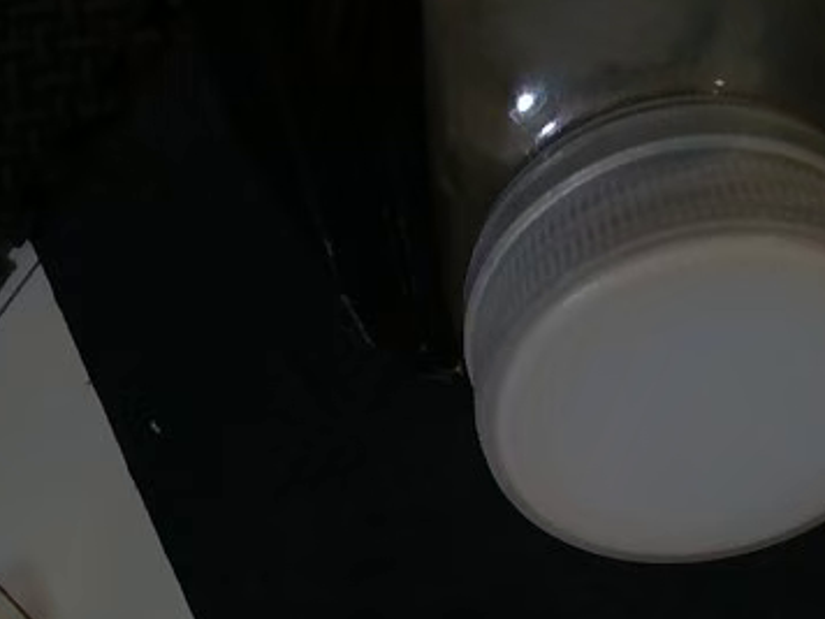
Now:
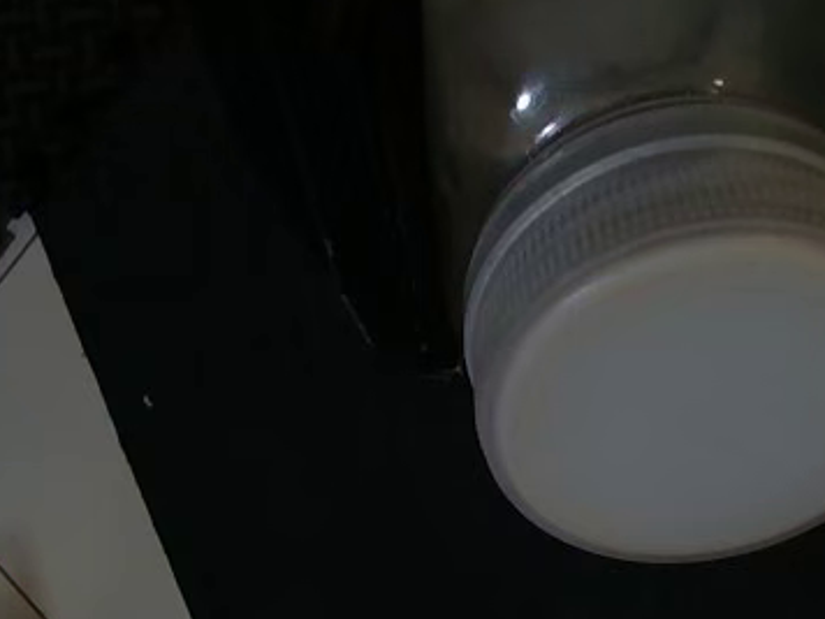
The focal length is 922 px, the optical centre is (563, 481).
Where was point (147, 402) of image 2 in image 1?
[155, 427]
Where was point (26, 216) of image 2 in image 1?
[28, 245]
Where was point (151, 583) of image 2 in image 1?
[163, 609]
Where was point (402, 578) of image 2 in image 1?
[416, 597]
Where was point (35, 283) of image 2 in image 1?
[39, 311]
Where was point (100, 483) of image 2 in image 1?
[109, 510]
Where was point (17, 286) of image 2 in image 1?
[20, 314]
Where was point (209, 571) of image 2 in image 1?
[222, 595]
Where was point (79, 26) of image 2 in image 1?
[77, 53]
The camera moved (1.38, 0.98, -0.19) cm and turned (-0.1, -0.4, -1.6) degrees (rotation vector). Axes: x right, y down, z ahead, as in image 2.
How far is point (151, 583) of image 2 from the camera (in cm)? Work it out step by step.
Same point in image 1: (163, 609)
Lens distortion: small
With the camera's turn undone = (163, 609) rotated by (0.1, 0.4, 1.6) degrees = (167, 596)
Shift in x = 167 − 151 = 16 px
Pixels from centre = 167 − 563 = -396 px
Depth = (focal length × move right − pixels from centre × move ahead) ÷ shift = (922 × 1.38 − (-396) × (-0.19)) ÷ 16 = (1272.36 − 75.24) ÷ 16 = 1197.12 ÷ 16 = 74.8 cm
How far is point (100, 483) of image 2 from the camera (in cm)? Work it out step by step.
Same point in image 1: (109, 510)
Lens distortion: small
With the camera's turn undone = (109, 510) rotated by (0.1, 0.4, 1.6) degrees = (116, 496)
Shift in x = 116 − 100 = 16 px
Pixels from centre = 116 − 563 = -447 px
Depth = (focal length × move right − pixels from centre × move ahead) ÷ shift = (922 × 1.38 − (-447) × (-0.19)) ÷ 16 = (1272.36 − 84.93) ÷ 16 = 1187.43 ÷ 16 = 74.2 cm
